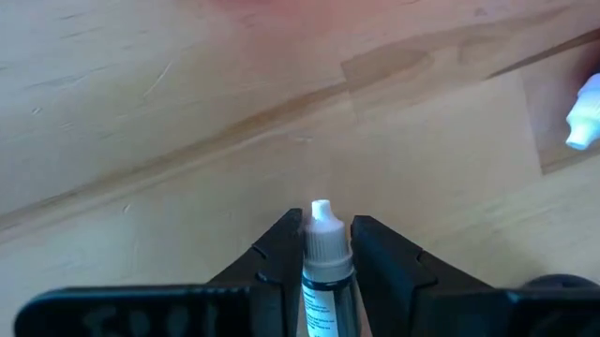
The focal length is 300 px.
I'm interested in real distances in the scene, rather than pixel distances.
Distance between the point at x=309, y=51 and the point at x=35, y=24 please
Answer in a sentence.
Between the point at x=309, y=51 and the point at x=35, y=24, the distance is 0.087m.
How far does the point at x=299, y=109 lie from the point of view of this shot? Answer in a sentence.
The point at x=299, y=109 sits 0.108m from the camera.
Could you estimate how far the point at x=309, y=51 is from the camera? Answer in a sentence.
The point at x=309, y=51 has a depth from the camera of 0.105m.
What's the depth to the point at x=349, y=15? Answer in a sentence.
The distance between the camera and the point at x=349, y=15 comes out to 0.104m.
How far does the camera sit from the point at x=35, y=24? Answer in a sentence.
As far as I can tell, the point at x=35, y=24 is 0.095m from the camera.
